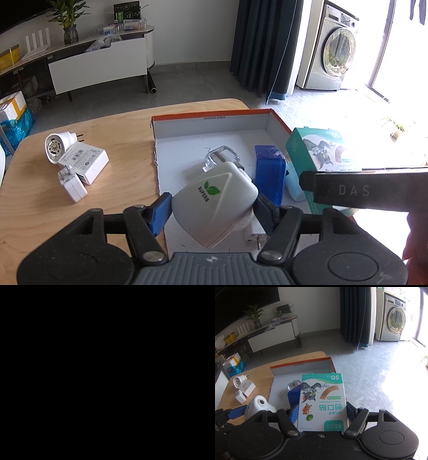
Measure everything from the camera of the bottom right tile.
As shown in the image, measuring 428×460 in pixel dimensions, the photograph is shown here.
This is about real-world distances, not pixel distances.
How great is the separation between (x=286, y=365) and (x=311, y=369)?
9.3 cm

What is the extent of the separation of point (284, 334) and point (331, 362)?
996mm

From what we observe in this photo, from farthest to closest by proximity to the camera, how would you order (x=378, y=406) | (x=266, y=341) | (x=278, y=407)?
(x=266, y=341), (x=378, y=406), (x=278, y=407)

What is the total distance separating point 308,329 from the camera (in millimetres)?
1535

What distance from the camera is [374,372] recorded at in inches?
35.19

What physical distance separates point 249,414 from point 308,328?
1.686 metres

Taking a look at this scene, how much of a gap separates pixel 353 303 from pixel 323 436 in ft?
4.382

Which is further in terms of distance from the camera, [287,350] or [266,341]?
[287,350]

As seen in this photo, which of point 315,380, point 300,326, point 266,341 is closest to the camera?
point 315,380

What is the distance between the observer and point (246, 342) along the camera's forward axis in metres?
1.212

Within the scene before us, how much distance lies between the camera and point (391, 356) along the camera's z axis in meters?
1.075

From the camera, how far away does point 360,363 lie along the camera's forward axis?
39.71 inches

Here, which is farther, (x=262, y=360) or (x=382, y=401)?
(x=262, y=360)

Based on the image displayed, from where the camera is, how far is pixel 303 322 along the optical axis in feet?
4.613

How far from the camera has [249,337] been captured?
99.6cm

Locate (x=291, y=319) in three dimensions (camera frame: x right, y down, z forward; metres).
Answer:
(-0.390, -0.773, 1.030)

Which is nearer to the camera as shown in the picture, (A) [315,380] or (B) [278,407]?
(A) [315,380]

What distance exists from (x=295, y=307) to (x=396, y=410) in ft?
5.849

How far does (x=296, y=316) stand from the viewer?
108.8 cm

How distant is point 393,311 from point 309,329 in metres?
1.460

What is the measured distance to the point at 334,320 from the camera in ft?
4.827

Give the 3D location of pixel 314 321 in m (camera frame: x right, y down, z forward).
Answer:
(-0.133, -0.992, 1.435)

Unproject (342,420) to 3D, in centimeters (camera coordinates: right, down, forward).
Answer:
(2.6, 4.8, 11.3)
